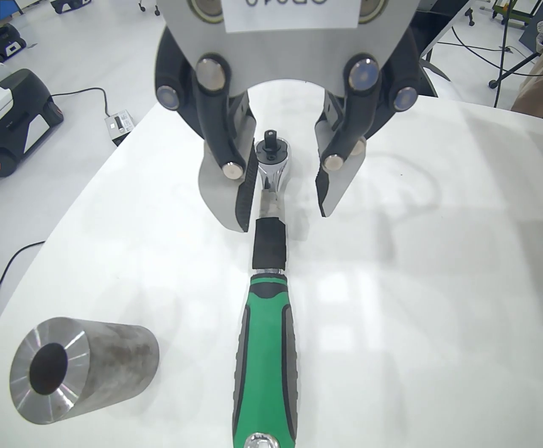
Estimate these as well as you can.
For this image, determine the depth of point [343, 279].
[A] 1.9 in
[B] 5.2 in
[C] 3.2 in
[B]
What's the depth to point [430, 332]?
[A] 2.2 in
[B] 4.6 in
[B]
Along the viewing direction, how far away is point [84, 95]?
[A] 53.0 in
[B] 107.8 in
[A]
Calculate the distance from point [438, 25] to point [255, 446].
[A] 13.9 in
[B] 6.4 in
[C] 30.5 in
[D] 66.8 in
[C]
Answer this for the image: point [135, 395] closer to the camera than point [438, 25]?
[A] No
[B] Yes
[B]
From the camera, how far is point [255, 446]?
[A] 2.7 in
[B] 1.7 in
[A]
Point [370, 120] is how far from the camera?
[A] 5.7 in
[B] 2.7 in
[B]
